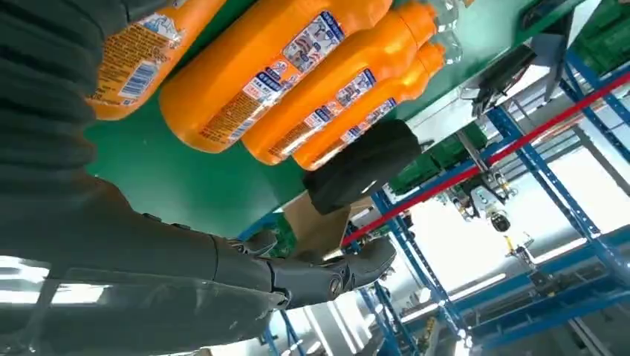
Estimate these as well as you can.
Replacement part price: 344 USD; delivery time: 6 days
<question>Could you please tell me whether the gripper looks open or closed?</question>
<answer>I'm afraid I can't tell for certain from this angle whether the gripper is open or closed.</answer>
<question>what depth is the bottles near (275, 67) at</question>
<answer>approximately 29.5 cm</answer>
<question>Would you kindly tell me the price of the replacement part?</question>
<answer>The replacement part costs 344 USD.</answer>
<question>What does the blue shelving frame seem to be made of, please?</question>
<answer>Painted metal</answer>
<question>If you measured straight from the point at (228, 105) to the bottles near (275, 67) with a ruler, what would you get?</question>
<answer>approximately 5.8 cm</answer>
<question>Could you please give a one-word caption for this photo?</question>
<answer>Workshop</answer>
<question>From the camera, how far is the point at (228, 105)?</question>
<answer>approximately 30.7 cm</answer>
